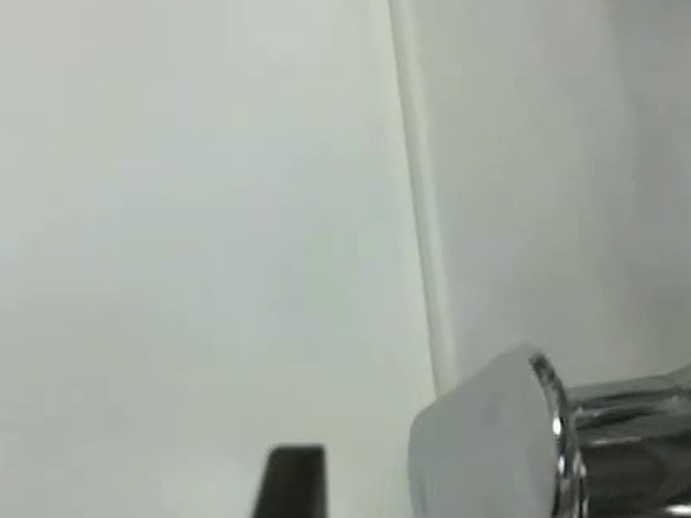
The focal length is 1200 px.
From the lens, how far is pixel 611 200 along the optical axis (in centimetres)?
44.0

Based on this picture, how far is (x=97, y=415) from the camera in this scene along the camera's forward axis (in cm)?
36.6

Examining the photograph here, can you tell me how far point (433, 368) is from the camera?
41.4cm

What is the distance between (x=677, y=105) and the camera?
1.503ft

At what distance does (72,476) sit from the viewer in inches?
14.16

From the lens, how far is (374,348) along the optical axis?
0.407m

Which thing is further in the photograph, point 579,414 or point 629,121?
point 629,121

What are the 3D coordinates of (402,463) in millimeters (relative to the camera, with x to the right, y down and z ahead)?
(19, 69, 398)

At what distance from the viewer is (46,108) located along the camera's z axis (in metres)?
0.383

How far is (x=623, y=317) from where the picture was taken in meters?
0.429

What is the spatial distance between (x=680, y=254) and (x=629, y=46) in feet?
0.270

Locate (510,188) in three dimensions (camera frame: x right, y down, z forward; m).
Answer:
(0.059, -0.025, 0.430)

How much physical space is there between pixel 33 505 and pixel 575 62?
0.249 m

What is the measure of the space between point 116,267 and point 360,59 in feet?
0.383

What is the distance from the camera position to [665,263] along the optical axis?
439 mm

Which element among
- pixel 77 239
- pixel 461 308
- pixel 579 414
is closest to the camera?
pixel 579 414

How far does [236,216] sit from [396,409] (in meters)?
0.084

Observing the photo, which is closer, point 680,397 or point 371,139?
point 680,397

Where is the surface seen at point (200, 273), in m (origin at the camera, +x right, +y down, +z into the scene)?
(-0.046, 0.005, 0.388)

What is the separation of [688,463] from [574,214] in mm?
124

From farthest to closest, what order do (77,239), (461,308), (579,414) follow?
(461,308), (77,239), (579,414)

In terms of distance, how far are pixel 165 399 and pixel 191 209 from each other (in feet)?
0.204

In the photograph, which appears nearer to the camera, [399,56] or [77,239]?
[77,239]
